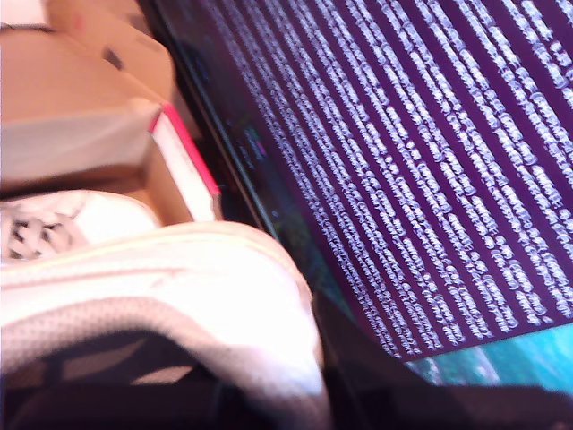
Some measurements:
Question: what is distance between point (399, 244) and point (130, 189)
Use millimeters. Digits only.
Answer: 266

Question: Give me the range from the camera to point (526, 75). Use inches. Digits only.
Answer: 7.2

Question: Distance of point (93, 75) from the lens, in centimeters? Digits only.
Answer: 33.8

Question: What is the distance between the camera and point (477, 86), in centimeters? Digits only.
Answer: 19.5

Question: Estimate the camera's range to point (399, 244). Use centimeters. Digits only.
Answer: 24.1

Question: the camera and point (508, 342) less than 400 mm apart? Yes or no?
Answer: yes

